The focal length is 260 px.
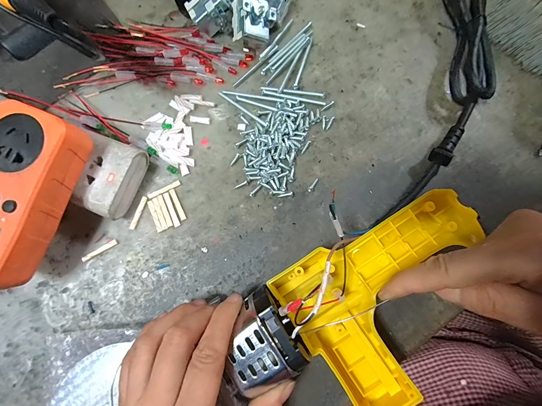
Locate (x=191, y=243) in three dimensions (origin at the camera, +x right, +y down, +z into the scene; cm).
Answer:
(-6.9, 3.5, 22.9)

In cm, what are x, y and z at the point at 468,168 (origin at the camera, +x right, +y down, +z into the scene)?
(17.8, -3.1, 23.8)

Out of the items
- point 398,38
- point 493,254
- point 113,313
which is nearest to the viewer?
point 493,254

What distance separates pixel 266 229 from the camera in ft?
0.752

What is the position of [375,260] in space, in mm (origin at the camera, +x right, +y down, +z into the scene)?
(79, 44, 201)

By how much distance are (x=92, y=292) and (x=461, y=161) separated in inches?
13.47

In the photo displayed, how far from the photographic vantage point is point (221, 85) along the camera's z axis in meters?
0.262

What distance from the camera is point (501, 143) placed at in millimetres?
245

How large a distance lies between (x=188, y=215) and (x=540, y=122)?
0.338 metres

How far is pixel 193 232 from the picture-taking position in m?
0.231

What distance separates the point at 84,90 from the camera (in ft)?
0.862

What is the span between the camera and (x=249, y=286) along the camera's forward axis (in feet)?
0.720

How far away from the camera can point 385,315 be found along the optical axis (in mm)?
213

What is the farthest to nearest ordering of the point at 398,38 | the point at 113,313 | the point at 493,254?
1. the point at 398,38
2. the point at 113,313
3. the point at 493,254

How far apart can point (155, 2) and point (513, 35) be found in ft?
1.193

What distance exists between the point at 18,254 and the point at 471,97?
38.4 centimetres

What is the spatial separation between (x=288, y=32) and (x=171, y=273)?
0.862 feet

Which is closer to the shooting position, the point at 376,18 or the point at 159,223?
the point at 159,223

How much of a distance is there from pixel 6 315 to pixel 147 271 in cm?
11.9

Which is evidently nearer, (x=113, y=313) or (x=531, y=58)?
(x=113, y=313)

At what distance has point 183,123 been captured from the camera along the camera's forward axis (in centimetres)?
25.1

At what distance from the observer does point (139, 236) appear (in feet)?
0.760

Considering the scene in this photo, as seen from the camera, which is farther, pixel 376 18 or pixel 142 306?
pixel 376 18
